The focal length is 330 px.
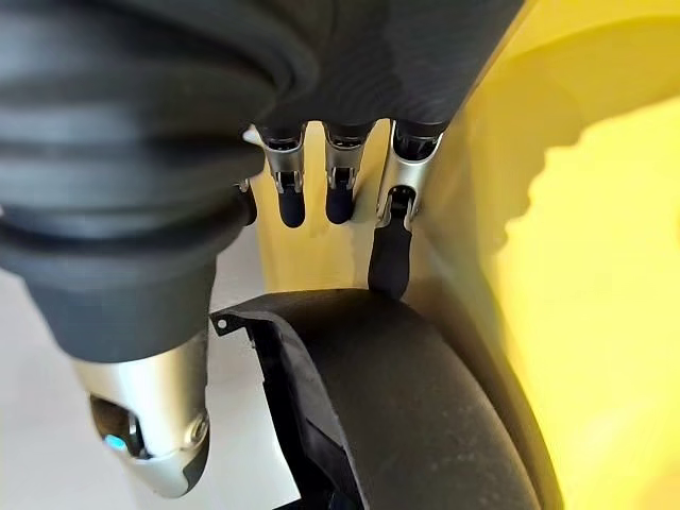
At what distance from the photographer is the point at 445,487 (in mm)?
94

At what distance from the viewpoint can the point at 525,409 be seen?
0.119 metres

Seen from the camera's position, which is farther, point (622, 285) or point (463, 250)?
point (463, 250)

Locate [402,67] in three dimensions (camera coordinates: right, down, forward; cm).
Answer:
(1.7, -4.3, 7.2)

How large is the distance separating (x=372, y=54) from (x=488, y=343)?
0.346 feet

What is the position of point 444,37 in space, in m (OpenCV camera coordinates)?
(0.023, -0.045, 0.065)

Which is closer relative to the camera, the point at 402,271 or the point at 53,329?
the point at 53,329

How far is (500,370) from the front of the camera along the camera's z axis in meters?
0.124

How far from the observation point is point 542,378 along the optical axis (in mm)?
114

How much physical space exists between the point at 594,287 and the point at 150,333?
0.400ft

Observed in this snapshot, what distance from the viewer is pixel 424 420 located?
105 mm

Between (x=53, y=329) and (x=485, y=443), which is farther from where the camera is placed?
(x=485, y=443)

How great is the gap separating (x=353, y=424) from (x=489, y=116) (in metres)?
0.108

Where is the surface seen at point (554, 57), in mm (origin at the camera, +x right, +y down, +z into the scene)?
(69, -64, 100)

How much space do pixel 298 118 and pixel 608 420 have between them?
0.130 metres

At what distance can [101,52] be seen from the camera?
3.7cm

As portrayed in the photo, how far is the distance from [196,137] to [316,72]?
0.092 feet

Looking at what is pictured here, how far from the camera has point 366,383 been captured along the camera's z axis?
0.110m

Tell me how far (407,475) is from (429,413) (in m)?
0.020

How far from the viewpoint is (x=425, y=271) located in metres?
0.146

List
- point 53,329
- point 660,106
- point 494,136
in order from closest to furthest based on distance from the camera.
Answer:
point 53,329 → point 660,106 → point 494,136

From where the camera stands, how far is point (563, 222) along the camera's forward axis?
105mm

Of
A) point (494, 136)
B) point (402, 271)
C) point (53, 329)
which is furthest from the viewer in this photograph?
point (402, 271)
